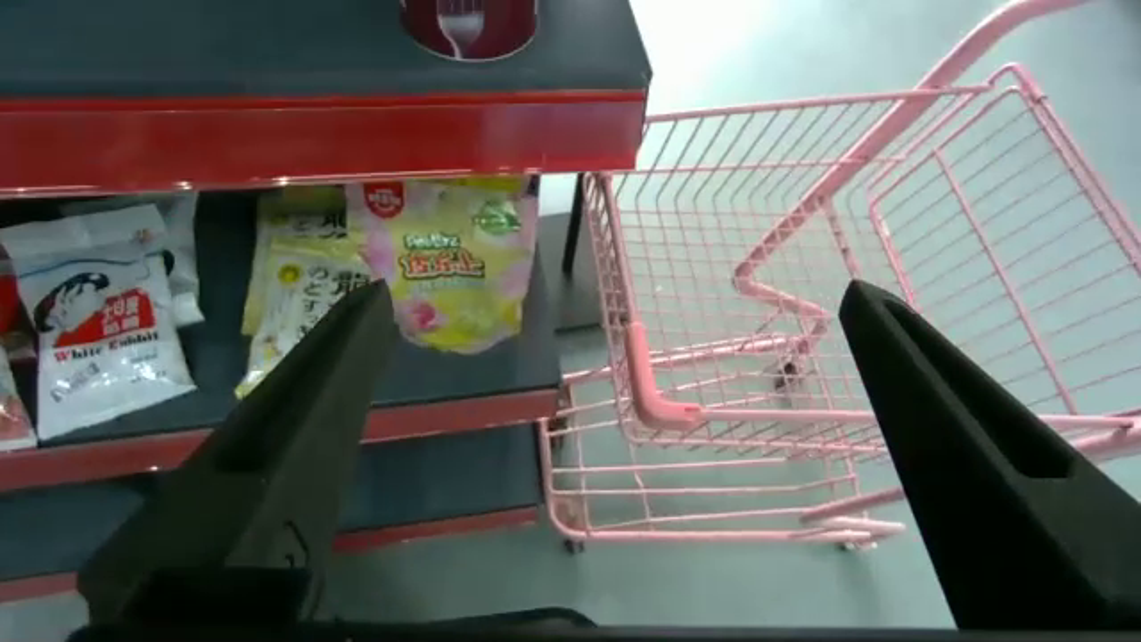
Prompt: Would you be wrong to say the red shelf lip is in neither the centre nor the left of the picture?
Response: yes

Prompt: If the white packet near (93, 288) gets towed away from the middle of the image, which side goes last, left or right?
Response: right

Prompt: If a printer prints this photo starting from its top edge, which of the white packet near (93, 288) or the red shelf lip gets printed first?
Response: the white packet

